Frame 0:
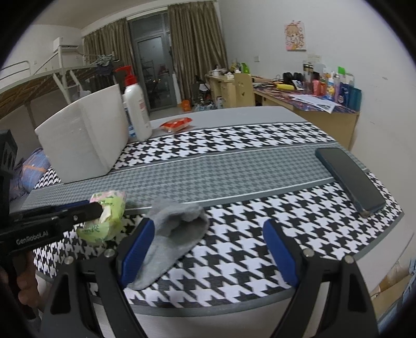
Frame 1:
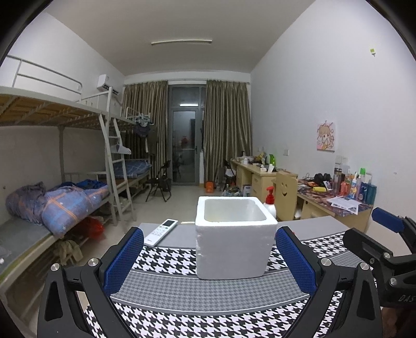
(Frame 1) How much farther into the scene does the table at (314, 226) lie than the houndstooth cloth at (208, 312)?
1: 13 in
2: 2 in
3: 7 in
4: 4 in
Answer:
1
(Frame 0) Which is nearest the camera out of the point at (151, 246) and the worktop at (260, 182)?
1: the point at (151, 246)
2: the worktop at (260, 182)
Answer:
1
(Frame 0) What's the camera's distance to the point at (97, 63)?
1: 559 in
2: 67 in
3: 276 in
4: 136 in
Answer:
2
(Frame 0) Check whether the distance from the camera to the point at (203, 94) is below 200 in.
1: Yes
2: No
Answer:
1
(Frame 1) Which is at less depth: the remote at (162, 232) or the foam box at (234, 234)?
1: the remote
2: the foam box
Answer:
2
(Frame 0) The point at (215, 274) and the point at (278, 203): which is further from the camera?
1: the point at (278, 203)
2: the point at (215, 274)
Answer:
1
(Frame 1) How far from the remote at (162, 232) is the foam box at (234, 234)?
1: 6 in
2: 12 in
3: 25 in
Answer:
2
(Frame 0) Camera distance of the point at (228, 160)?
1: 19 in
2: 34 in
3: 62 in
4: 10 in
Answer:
4
